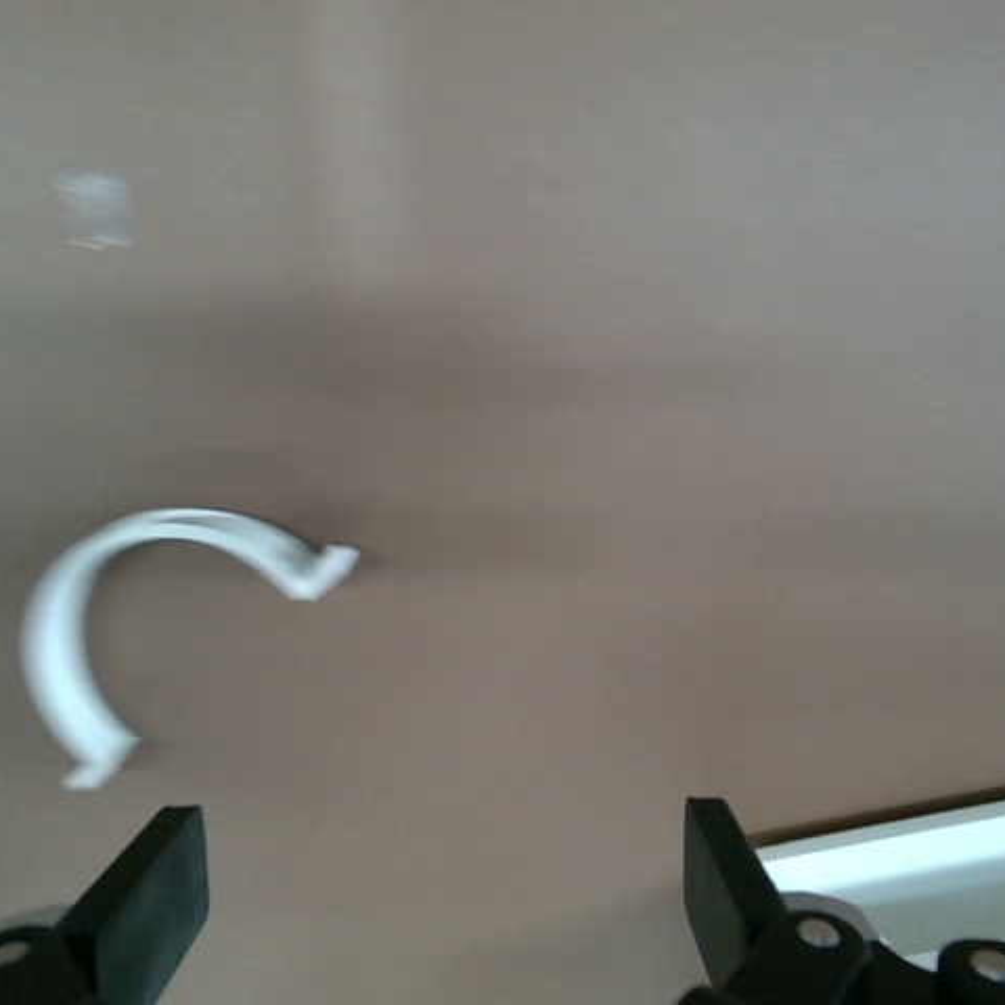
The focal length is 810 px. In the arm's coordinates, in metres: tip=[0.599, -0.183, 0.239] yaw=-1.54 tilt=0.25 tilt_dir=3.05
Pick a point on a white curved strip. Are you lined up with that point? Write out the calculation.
White curved strip: pixel (63, 689)
Where the gripper would land: (493, 471)
Gap right in the image ≈ -0.230 m
Gap up in the image ≈ -0.111 m
Image right, in the arm's axes = (cos(yaw), sin(yaw)) = (cos(-1.54), sin(-1.54)) = (0.031, -1.000)
Image up, in the arm's axes = (-sin(yaw), cos(yaw)) = (1.000, 0.031)
Move = gap right × image right + gap up × image up = -0.230 × (0.031, -1.000) + (-0.111) × (1.000, 0.031) = (-0.118, 0.227) m
Goal = tip + move = (0.599, -0.183) + (-0.118, 0.227) = (0.481, 0.044) m
Distance to move = √((-0.118)² + 0.227²) = 0.256 m
Lined up (within 0.02 m)? 0.256 ≥ 0.02, so no
